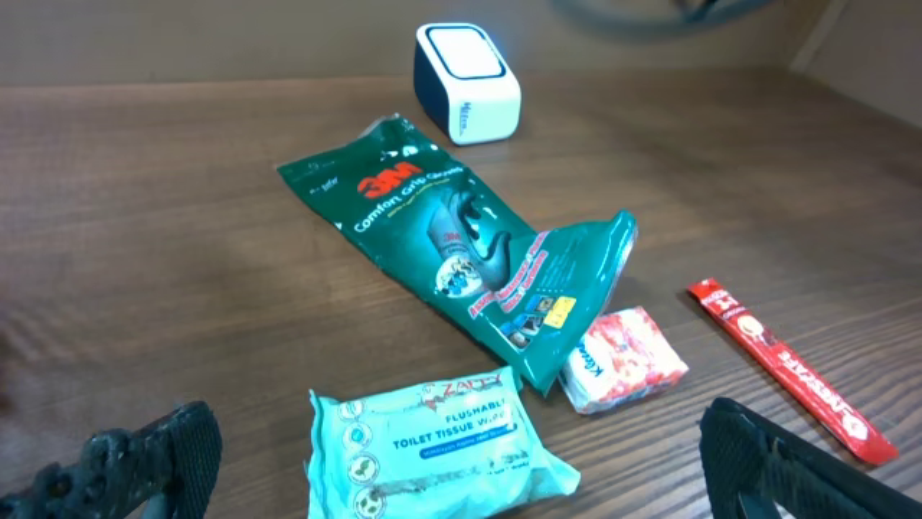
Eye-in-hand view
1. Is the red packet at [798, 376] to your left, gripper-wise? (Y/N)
N.
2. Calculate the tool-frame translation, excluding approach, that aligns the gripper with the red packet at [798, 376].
Right 22.8 cm, then down 13.6 cm.
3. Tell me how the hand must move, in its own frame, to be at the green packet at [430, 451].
Left 1.5 cm, then down 10.8 cm, then forward 8.9 cm.
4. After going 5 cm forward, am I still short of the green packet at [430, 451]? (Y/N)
Y.
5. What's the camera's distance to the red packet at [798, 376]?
31.2 cm.
